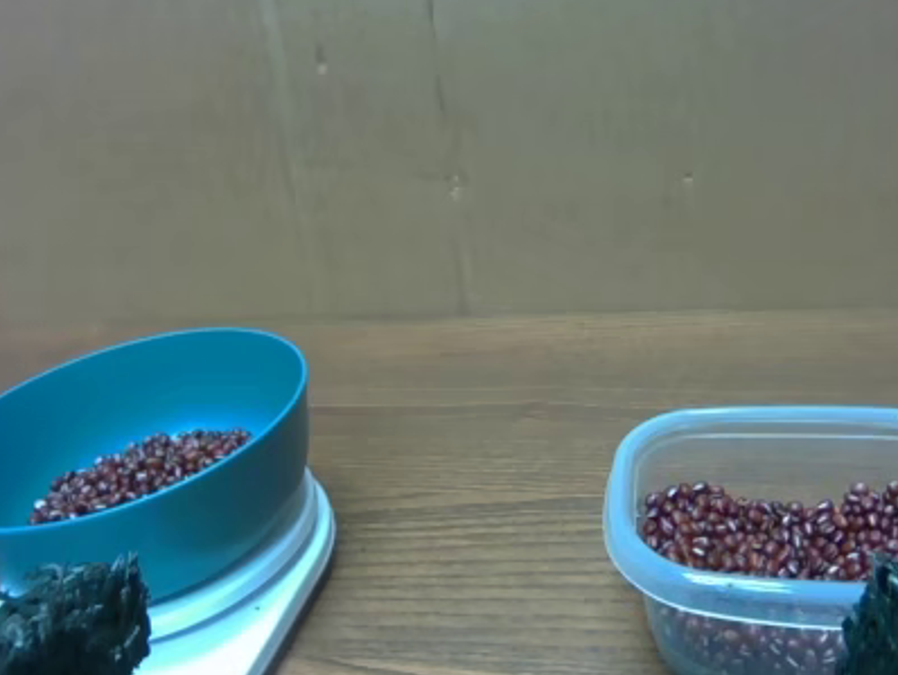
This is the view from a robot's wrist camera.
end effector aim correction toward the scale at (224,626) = Left by 12.2 cm, down by 17.5 cm.
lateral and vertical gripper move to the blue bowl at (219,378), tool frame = Left by 16.3 cm, down by 12.3 cm.
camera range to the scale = 31.4 cm.
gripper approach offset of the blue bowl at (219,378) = 29.0 cm.
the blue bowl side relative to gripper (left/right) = Left.
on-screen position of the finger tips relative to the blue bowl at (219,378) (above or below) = Below.
